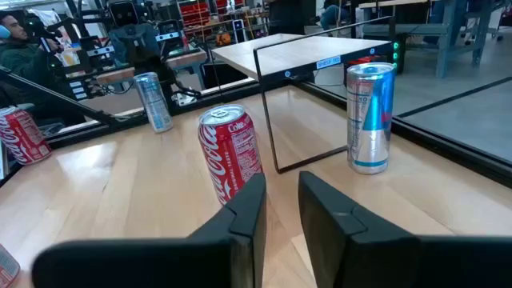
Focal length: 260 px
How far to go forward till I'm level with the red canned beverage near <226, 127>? About 6.5 inches
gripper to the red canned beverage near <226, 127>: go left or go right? Left
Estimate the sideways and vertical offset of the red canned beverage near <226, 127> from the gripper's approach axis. 1.6 inches to the left, 0.9 inches down
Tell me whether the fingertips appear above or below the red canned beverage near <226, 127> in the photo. Below
